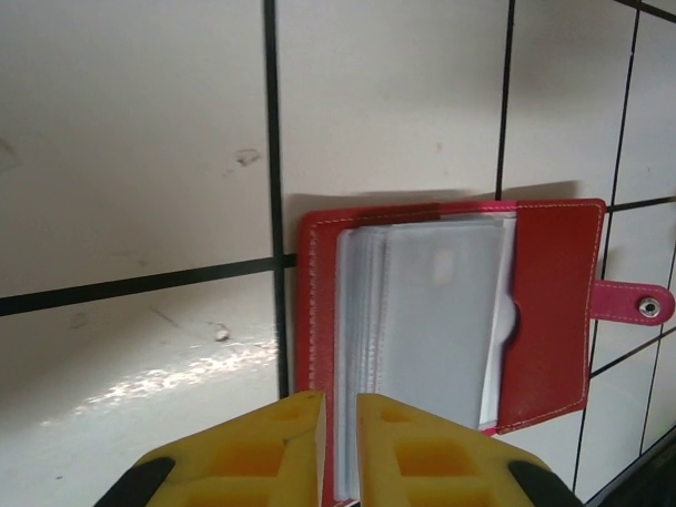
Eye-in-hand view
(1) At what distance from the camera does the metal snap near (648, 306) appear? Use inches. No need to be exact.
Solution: The depth is 8 inches.
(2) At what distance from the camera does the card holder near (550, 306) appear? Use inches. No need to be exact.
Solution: The depth is 8 inches.
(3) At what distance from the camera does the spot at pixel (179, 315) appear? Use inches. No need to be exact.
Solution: The depth is 4 inches.
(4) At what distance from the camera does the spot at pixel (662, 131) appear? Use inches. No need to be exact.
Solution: The depth is 10 inches.
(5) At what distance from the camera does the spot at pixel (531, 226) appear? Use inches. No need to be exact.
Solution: The depth is 7 inches.
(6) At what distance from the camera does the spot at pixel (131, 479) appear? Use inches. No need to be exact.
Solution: The depth is 2 inches.
